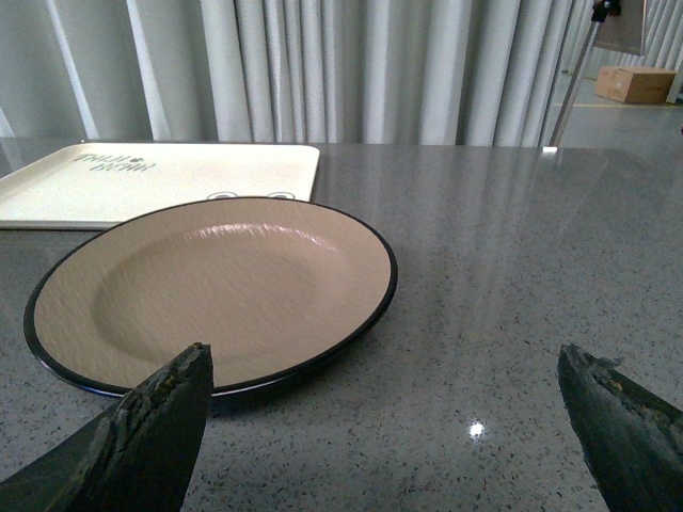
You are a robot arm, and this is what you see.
Question: Of point 364,168 and point 52,353, is the latter farther from the camera?
Answer: Nope.

Question: What is the distance between point 130,127 and point 169,457, measured point to point? (in meters)
Answer: 0.784 m.

Question: Tell me how far into the scene point 630,324 sits, measured from the camera. (in meters)
Answer: 0.303 m.

Question: What's the camera's distance to point 224,461? (in meters)
Answer: 0.207 m.

